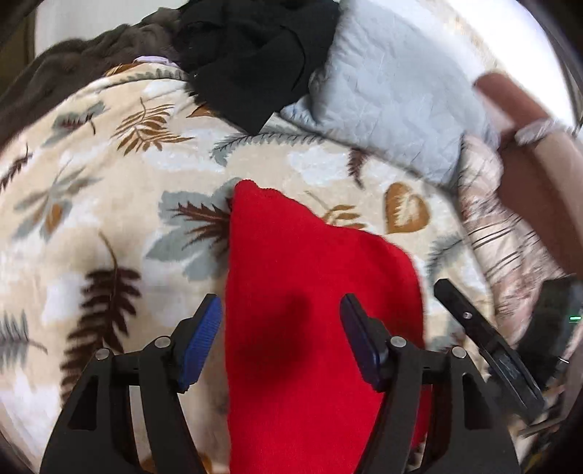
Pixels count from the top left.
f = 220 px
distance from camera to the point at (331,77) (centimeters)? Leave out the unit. 32.0
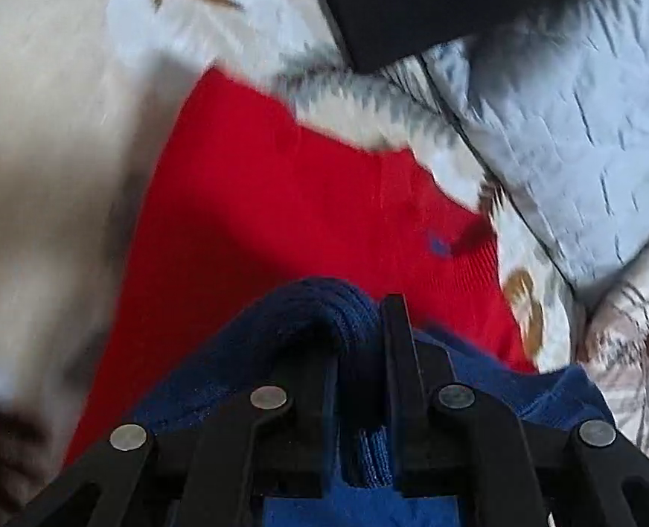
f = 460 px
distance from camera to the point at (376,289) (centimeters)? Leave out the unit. 25.7
